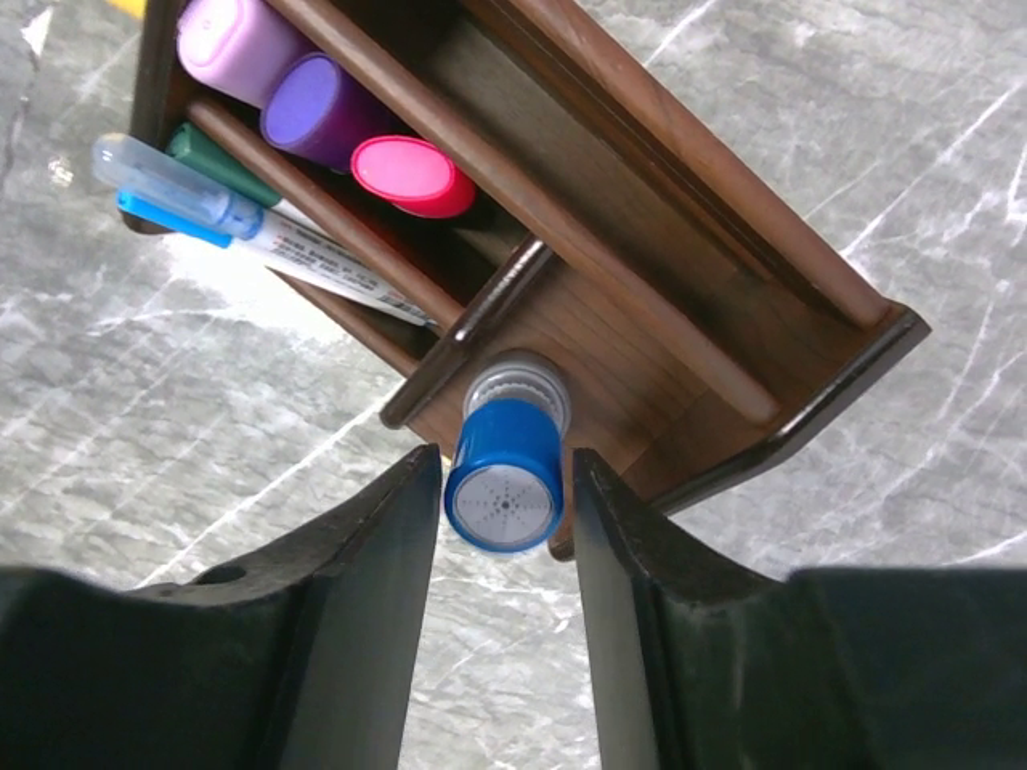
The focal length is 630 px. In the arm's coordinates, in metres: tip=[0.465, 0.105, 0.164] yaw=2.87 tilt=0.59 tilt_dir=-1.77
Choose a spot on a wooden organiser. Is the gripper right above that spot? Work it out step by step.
Wooden organiser: pixel (647, 199)
Where the gripper would land: (502, 459)
Gap right in the picture ~ 0.047 m
Gap up in the picture ~ 0.058 m
Picture right, in the arm's axes = (cos(yaw), sin(yaw)) = (cos(2.87), sin(2.87)) = (-0.963, 0.268)
Picture up, in the arm's axes = (-sin(yaw), cos(yaw)) = (-0.268, -0.963)
Move = gap right * picture right + gap up * picture up = 0.047 * (-0.963, 0.268) + 0.058 * (-0.268, -0.963) = (-0.061, -0.043) m
Target = tip + move = (0.465, 0.105) + (-0.061, -0.043) = (0.404, 0.062) m
Distance to move = sqrt((-0.061)**2 + (-0.043)**2) = 0.075 m
Lined up (within 0.02 m)? 0.075 >= 0.02, so no
